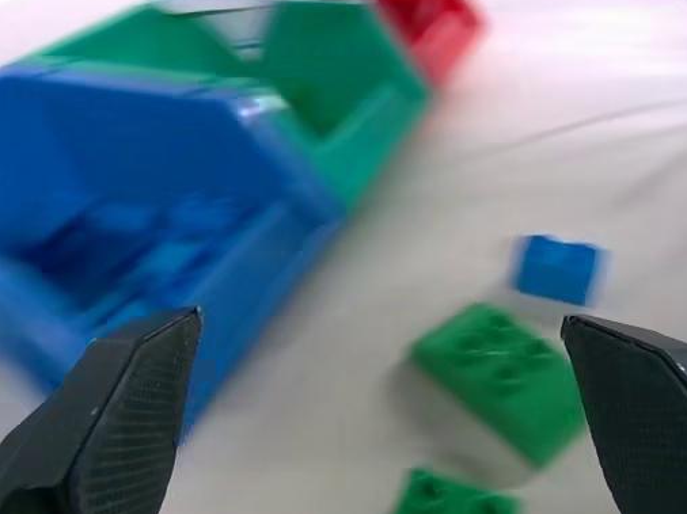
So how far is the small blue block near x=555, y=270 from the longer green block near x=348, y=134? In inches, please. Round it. They're about 4 inches apart.
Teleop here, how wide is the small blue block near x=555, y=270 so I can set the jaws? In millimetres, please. Roughly 29 millimetres.
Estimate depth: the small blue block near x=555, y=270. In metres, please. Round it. 0.21 metres, roughly.
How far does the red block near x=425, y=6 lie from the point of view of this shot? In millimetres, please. It's about 371 millimetres away.
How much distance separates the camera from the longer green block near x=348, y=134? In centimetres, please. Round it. Somewhere near 24 centimetres.
